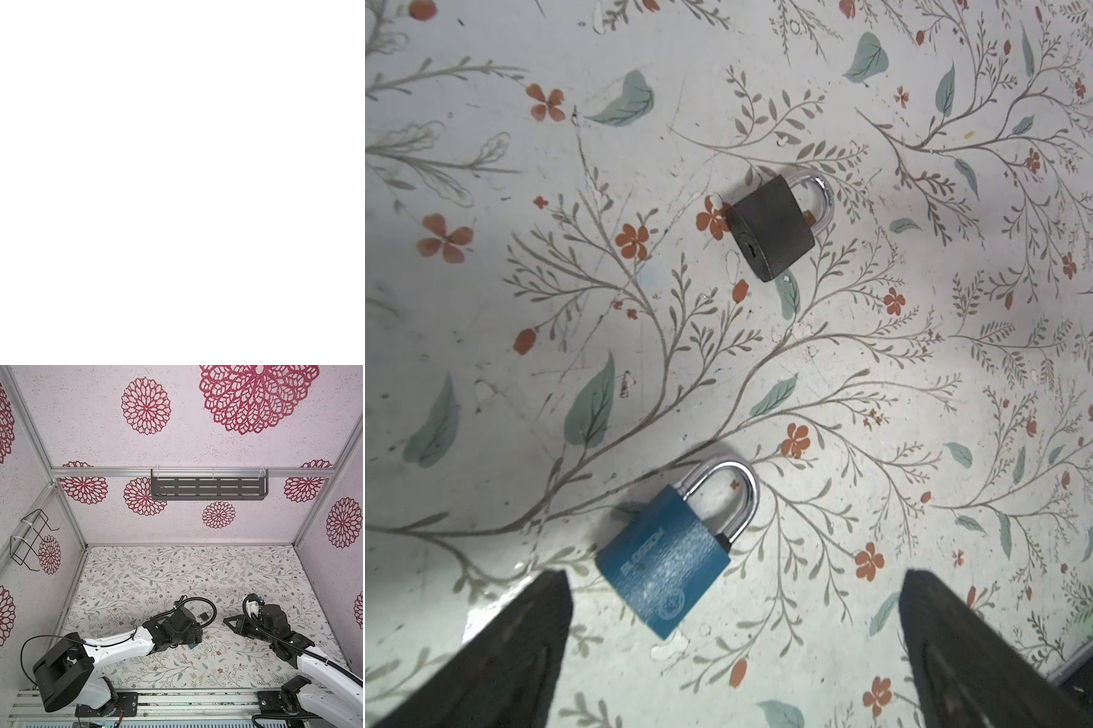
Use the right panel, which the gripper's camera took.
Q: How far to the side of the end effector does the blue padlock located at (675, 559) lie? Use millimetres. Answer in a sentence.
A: The left/right gap between the gripper fingers and the blue padlock located at (675, 559) measures 20 mm to the left.
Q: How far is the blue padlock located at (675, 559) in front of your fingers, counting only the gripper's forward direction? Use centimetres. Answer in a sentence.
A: Depth-wise, along the approach, the blue padlock located at (675, 559) lies in front of the fingers by 3.7 cm.
